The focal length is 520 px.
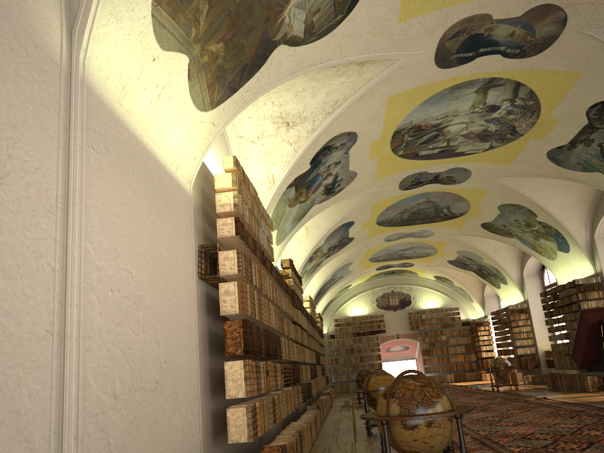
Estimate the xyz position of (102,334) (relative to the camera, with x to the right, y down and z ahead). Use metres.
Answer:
(-1.59, 0.78, 4.16)

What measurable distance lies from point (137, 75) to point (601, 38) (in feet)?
30.1

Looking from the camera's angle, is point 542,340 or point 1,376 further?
point 542,340

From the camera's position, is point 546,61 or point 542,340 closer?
point 546,61

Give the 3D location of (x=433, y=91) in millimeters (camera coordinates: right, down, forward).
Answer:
(3007, -3313, 11930)

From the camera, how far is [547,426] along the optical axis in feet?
34.6

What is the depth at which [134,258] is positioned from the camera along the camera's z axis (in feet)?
16.4

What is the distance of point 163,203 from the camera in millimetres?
6050

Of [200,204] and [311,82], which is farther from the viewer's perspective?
[311,82]

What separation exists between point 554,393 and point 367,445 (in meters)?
11.2

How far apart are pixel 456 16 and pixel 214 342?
706 centimetres

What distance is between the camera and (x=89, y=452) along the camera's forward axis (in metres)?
3.77

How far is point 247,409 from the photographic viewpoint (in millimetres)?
6997

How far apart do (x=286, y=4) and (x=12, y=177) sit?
491 cm

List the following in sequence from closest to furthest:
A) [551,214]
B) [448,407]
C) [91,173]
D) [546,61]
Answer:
[91,173] → [448,407] → [546,61] → [551,214]

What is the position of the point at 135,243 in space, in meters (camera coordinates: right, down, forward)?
(-1.61, 0.06, 5.06)

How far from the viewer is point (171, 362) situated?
572cm

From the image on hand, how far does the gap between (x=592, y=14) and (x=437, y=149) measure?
618cm

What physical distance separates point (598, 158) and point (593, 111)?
2.27 m

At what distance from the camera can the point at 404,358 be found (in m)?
38.0

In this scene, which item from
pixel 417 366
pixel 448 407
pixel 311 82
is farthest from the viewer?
pixel 417 366

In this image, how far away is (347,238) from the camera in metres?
22.2

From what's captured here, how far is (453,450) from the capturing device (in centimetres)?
619
